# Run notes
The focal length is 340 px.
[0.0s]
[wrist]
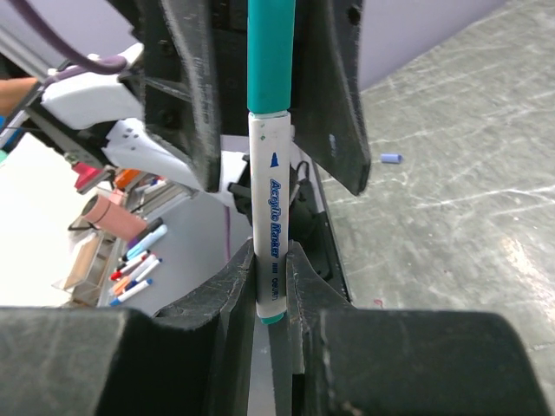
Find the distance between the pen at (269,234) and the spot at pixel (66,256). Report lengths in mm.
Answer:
2613 mm
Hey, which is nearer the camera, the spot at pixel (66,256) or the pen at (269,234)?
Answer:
the pen at (269,234)
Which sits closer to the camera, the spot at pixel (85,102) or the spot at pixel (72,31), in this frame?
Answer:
the spot at pixel (85,102)
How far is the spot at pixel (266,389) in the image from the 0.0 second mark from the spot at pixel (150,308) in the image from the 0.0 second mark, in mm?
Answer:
328 mm
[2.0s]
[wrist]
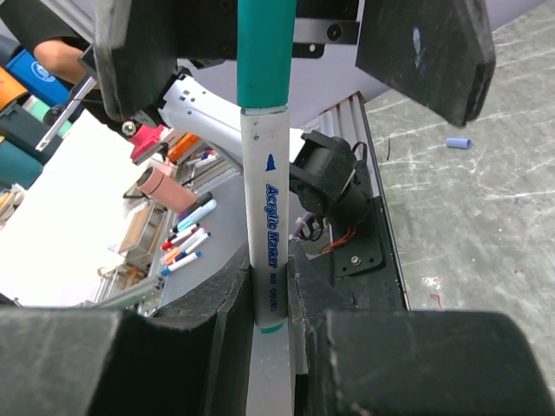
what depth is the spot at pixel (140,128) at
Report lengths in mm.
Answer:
1283 mm
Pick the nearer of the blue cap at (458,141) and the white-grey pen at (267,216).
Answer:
the white-grey pen
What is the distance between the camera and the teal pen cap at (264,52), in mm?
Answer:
77 mm
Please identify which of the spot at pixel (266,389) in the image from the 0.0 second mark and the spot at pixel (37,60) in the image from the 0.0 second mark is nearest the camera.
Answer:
the spot at pixel (266,389) in the image from the 0.0 second mark
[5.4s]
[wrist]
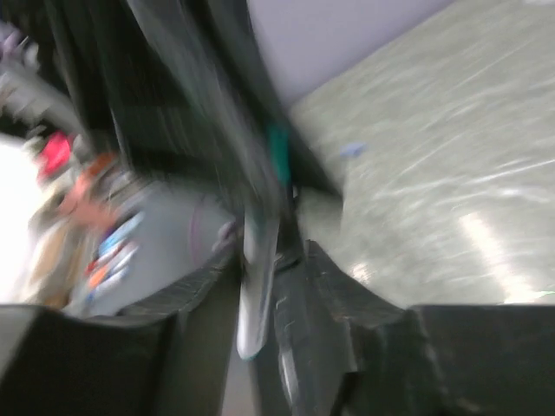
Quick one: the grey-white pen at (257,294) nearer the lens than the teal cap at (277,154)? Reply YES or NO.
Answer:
NO
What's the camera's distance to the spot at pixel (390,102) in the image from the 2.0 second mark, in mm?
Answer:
612 mm
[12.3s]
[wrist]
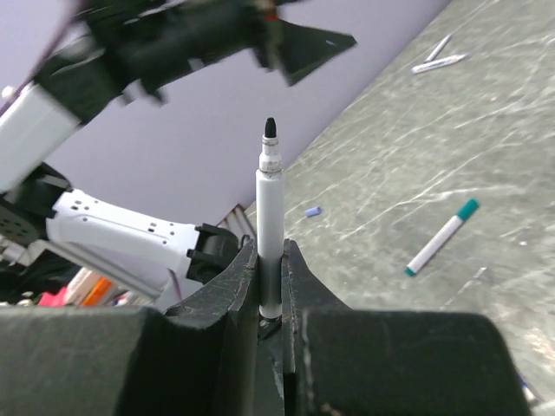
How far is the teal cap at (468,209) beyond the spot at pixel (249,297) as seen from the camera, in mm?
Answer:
330 mm
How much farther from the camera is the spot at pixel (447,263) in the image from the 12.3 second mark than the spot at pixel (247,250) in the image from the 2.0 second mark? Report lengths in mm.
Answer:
273 mm
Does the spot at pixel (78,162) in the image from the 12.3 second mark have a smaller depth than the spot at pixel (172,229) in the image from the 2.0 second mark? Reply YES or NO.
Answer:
YES
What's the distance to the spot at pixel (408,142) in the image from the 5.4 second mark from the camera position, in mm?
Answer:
510 mm
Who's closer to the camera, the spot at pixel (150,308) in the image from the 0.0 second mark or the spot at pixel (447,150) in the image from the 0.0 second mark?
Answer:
the spot at pixel (447,150) in the image from the 0.0 second mark
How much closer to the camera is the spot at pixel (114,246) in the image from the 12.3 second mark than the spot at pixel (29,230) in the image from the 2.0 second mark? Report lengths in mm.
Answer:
1488 mm
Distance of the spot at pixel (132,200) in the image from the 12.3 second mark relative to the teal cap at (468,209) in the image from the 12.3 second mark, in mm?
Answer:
650 mm
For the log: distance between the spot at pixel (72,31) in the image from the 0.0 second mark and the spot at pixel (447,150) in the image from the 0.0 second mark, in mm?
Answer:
629 mm
